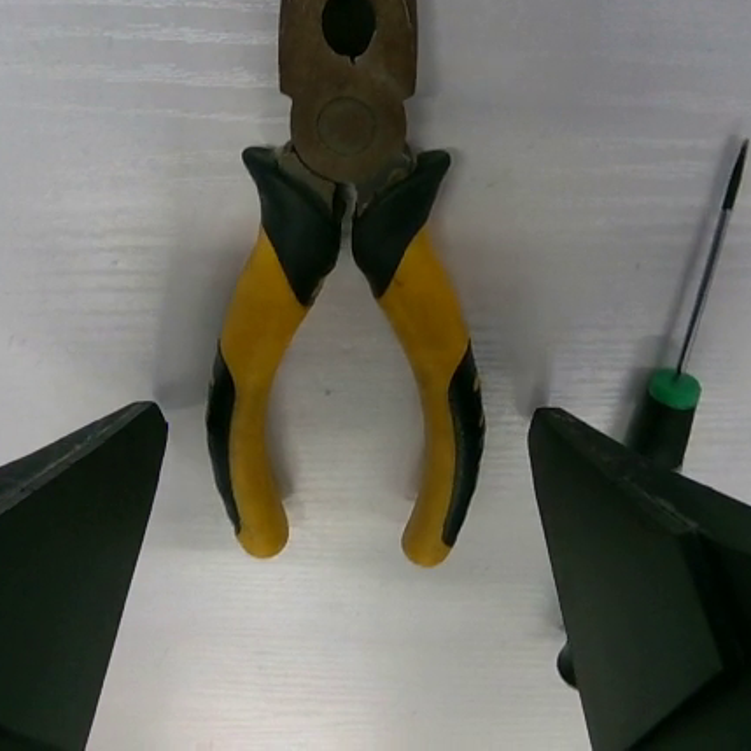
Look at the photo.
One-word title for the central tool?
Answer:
Pliers
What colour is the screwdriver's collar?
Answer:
The screwdriver's collar is green.
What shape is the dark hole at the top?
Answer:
Roughly oval
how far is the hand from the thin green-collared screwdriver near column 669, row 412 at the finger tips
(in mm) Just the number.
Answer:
68
